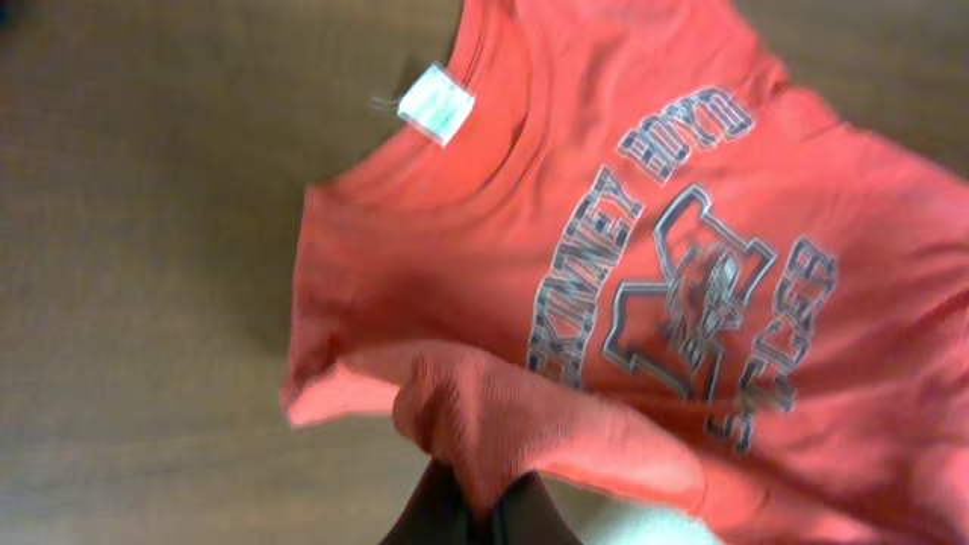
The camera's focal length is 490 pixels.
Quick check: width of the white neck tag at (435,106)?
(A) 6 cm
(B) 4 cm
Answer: (B)
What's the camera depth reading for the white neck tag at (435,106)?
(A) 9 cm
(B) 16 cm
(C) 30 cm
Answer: (C)
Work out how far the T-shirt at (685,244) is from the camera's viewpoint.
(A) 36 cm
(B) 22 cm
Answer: (A)
